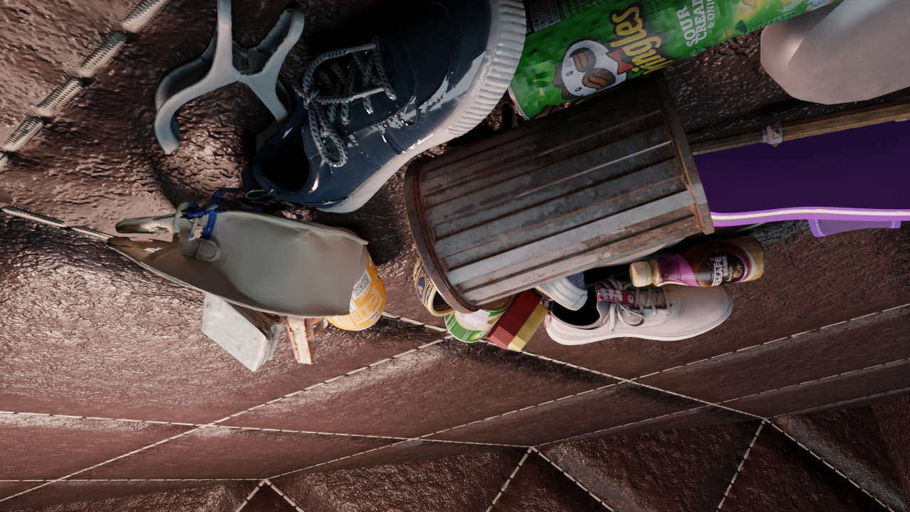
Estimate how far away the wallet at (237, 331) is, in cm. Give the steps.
Edge pixels: (201, 321), (277, 346)
Physical span parallel to the image plane ≈ 9.7 cm
Apparent span = √((277 − 201)² + (346 − 321)²) = 80 px
Focal length ≈ 650 px
Distance from the camera = focal length × physical span ÷ apparent span = 650 × 9.7 ÷ 80 = 78.8 cm
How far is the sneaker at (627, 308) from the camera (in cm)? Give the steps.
Edge pixels: (546, 314), (733, 305)
Physical span parallel to the image plane ≈ 26.0 cm
Apparent span = √((733 − 546)² + (314 − 305)²) = 187 px
Distance from the camera = focal length × physical span ÷ apparent span = 650 × 26.0 ÷ 187 = 90.4 cm
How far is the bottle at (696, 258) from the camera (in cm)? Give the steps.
Edge pixels: (629, 274), (763, 256)
Physical span parallel to the image plane ≈ 17.8 cm
Apparent span = √((763 − 629)² + (274 − 256)²) = 135 px
Distance from the camera = focal length × physical span ÷ apparent span = 650 × 17.8 ÷ 135 = 85.7 cm
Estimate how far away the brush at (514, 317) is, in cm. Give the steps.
Edge pixels: (540, 294), (500, 347)
Physical span parallel to the image plane ≈ 8.9 cm
Apparent span = √((540 − 500)² + (347 − 294)²) = 66 px
Distance from the camera = focal length × physical span ÷ apparent span = 650 × 8.9 ÷ 66 = 87.7 cm
